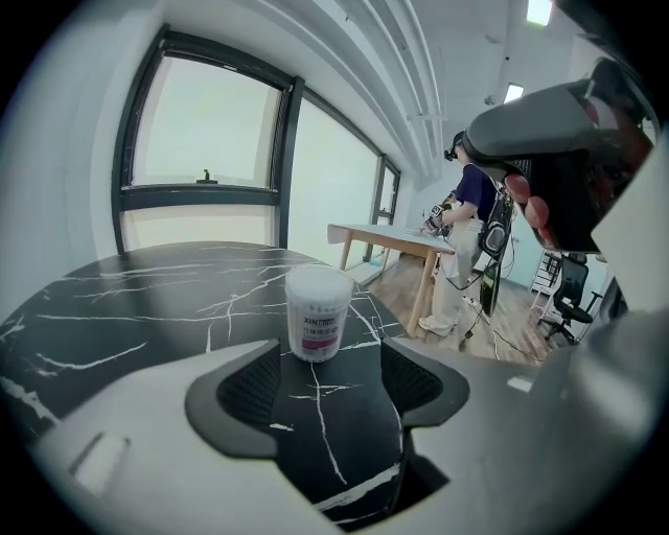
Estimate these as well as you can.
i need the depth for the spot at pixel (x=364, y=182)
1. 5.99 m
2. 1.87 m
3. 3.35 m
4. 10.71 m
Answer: 2
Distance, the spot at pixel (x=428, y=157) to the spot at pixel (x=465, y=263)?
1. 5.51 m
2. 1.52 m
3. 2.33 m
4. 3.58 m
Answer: 3
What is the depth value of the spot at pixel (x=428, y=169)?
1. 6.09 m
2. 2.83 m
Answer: 2
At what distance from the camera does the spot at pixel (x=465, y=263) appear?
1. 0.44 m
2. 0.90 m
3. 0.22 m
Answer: 2
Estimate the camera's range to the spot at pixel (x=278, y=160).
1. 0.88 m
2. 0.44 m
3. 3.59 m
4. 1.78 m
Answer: 1
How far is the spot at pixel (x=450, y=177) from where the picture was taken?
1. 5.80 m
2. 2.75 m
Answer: 2
